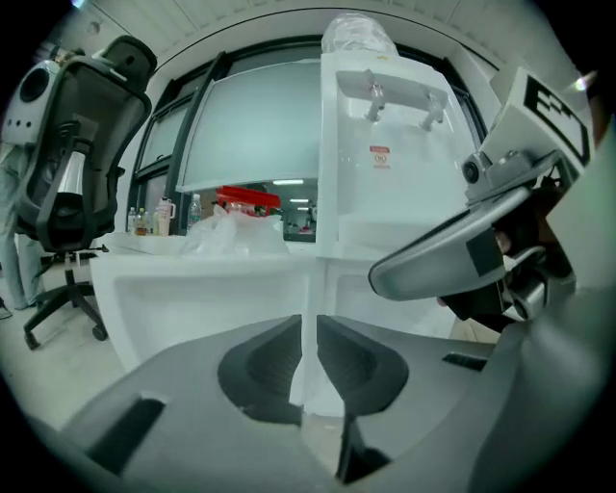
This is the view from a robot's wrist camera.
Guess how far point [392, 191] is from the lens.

7.8 inches

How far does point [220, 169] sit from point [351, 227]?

42.6 inches

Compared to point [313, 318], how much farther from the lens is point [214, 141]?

25.5 inches

